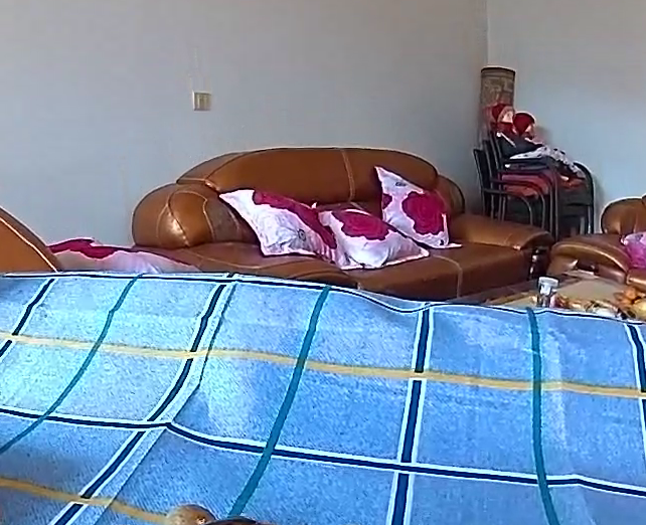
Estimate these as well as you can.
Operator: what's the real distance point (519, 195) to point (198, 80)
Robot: Looks like 2.11 metres.
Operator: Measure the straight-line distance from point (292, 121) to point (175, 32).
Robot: It comes to 0.81 metres.
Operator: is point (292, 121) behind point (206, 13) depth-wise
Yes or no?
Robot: yes
